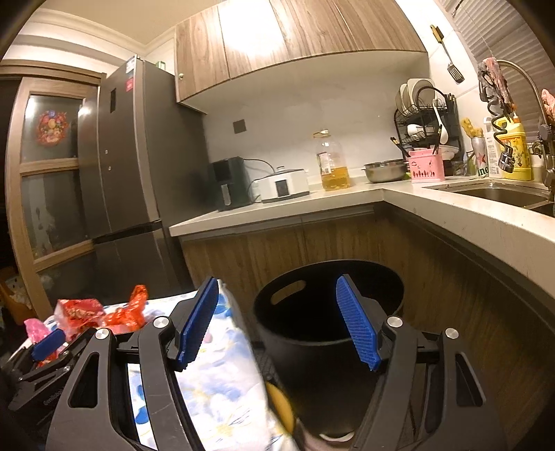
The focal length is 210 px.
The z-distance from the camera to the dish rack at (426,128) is 31 inches.
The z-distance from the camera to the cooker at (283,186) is 42 inches.
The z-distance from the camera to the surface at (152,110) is 34 inches.
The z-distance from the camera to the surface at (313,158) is 51 inches.
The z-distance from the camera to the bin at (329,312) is 15 inches.
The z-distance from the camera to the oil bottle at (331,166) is 43 inches.
